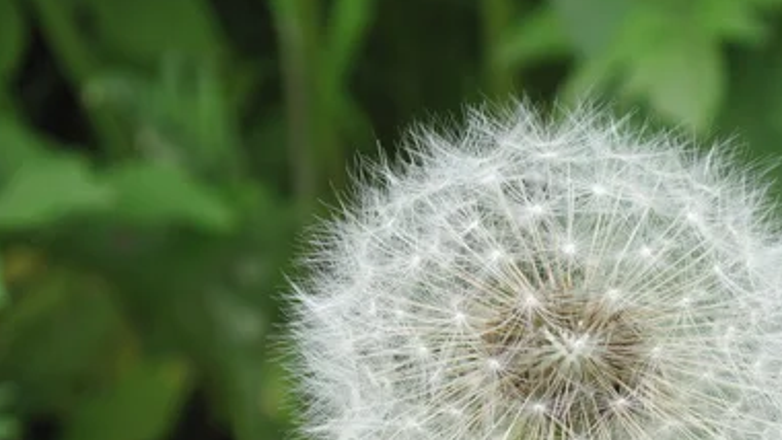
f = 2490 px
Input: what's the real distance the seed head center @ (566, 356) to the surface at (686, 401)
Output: 1.1 centimetres
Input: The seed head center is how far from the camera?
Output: 19.6 centimetres
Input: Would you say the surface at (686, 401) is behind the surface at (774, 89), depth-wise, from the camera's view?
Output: no
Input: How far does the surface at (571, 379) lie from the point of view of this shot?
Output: 19.6 centimetres
